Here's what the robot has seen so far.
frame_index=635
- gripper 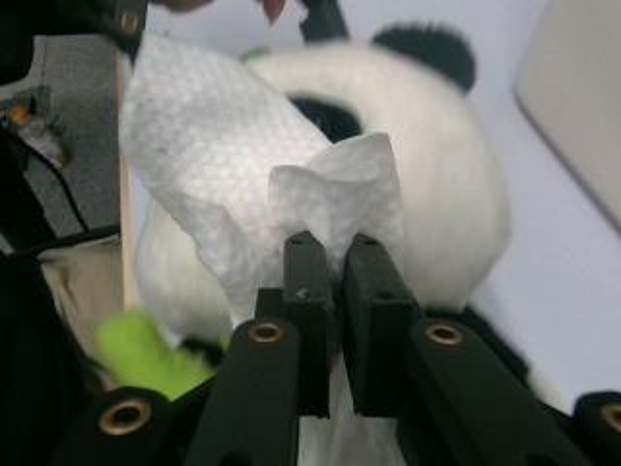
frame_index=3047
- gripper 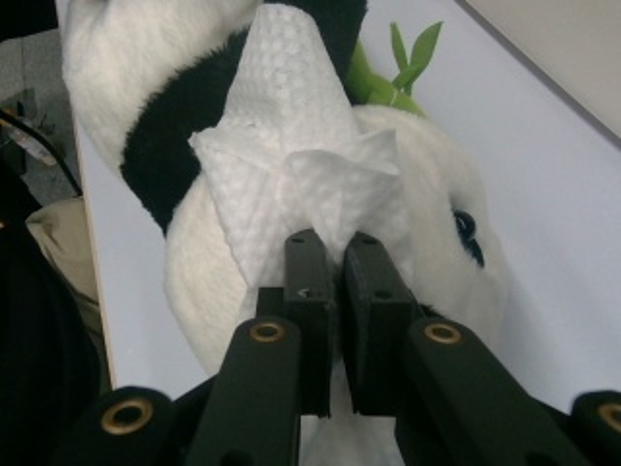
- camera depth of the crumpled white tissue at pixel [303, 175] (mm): 101
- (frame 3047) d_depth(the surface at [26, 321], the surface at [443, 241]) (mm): 186
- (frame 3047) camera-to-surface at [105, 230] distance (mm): 269
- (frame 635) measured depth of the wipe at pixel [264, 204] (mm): 124
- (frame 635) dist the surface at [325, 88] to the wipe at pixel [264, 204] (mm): 60
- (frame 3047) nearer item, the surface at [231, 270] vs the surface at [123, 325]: surface at [231, 270]
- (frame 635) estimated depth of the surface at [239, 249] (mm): 113
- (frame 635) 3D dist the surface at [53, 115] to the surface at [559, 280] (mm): 1420
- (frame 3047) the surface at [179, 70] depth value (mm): 139
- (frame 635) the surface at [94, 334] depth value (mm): 339
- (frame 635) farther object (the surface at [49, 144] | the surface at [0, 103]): surface at [0, 103]
